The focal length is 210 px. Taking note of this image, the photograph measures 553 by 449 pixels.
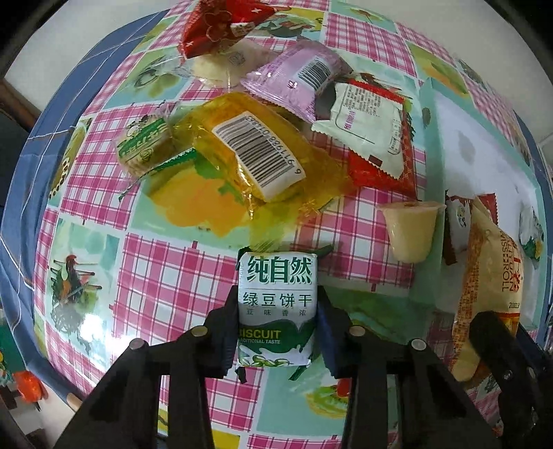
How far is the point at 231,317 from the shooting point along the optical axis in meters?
0.088

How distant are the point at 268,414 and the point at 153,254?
0.137 m

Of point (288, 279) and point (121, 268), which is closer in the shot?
point (288, 279)

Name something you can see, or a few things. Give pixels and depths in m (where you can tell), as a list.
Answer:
- small green sweet (143,145)
- green biscuit packet (277,304): 0.099 m
- jelly cup (411,231): 0.108 m
- purple packet (300,79)
- white packet (366,121)
- red foil packet (225,27)

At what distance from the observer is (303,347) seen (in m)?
0.096

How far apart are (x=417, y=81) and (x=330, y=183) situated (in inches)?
7.33

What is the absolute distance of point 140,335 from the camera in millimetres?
116

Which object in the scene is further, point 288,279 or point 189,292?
point 189,292

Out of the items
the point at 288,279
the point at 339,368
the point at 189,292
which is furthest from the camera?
the point at 189,292

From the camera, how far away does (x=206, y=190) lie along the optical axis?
134 millimetres

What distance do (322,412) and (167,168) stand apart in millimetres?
207

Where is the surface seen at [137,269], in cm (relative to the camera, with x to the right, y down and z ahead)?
(-9.7, 2.3, 12.5)

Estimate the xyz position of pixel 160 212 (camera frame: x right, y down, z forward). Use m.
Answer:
(-0.080, -0.017, 0.132)

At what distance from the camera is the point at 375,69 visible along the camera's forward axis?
15.7 centimetres

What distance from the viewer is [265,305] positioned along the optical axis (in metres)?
0.099

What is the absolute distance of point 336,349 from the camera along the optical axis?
6.9cm

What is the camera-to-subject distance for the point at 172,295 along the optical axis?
4.83 inches

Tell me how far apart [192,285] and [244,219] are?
0.173ft
